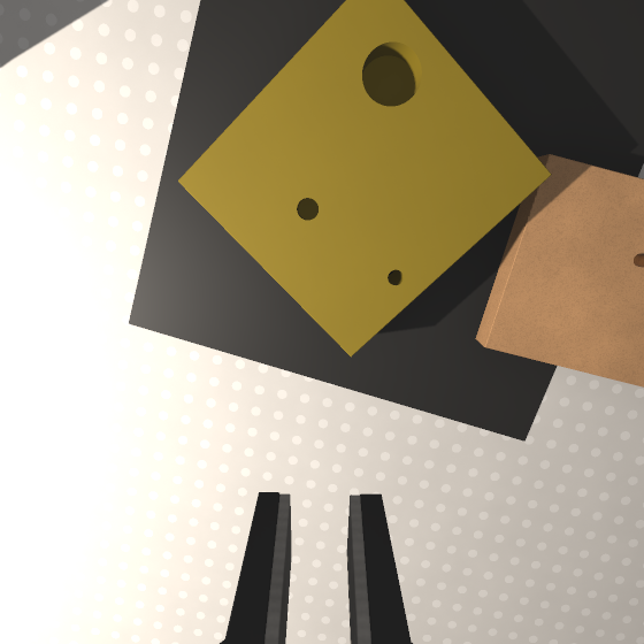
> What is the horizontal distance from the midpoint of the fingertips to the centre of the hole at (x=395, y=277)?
about 2.1in
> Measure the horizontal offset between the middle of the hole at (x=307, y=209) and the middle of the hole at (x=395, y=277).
about 3.0in
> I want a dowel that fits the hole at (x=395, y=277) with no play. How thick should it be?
about 0.4in
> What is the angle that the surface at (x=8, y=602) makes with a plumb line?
about 90 degrees
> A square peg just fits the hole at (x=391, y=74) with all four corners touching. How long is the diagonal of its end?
about 1.5in
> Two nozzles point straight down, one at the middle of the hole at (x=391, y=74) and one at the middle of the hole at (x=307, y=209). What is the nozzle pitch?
about 3.9in
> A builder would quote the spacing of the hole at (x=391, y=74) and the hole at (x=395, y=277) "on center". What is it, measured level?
about 5.1in
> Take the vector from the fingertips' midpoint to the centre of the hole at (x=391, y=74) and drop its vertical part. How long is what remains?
about 6.4in
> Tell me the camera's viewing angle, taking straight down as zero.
about 13 degrees
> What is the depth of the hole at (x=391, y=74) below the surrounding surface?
about 1.1in
